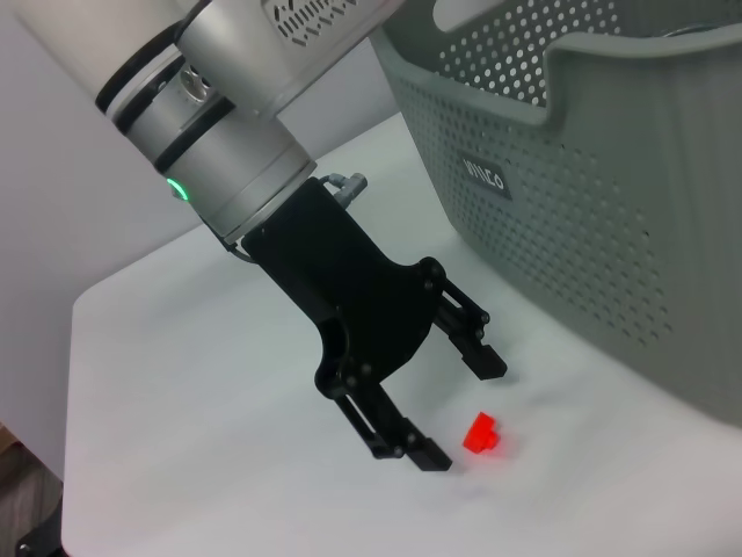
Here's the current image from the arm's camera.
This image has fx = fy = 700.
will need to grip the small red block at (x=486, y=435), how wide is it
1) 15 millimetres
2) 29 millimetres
1
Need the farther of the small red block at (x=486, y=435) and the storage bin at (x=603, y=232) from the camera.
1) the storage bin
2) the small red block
2
